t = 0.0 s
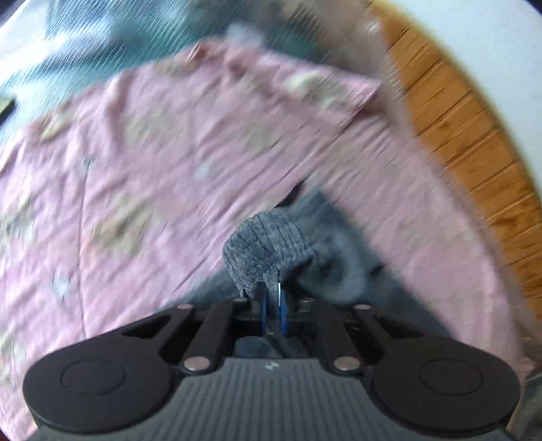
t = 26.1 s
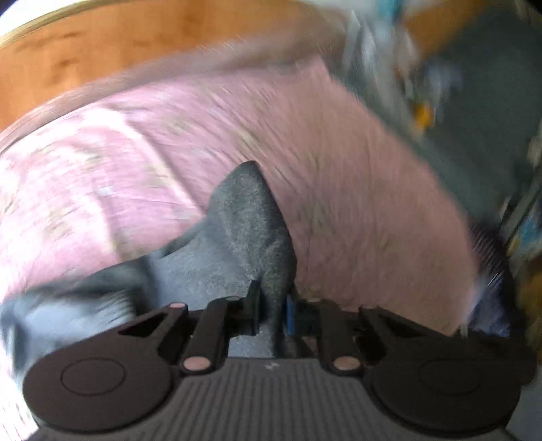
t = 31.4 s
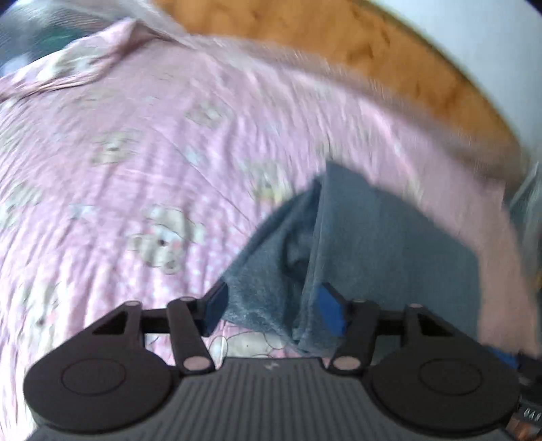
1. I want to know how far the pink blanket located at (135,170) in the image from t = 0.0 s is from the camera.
8.0 in
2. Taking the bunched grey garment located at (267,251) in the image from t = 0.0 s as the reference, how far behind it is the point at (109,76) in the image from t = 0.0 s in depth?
2.5 in
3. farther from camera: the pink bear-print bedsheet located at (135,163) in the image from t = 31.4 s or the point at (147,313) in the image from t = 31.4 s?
the pink bear-print bedsheet located at (135,163) in the image from t = 31.4 s
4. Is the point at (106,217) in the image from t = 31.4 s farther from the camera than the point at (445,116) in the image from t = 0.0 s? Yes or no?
no
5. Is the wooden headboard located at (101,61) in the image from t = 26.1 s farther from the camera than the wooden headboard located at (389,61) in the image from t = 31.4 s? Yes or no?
no
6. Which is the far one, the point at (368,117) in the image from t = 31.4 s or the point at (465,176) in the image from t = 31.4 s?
the point at (465,176) in the image from t = 31.4 s
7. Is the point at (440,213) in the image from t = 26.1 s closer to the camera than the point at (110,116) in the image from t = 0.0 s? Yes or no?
no
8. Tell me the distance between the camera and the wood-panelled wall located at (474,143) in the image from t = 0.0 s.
14.9 in
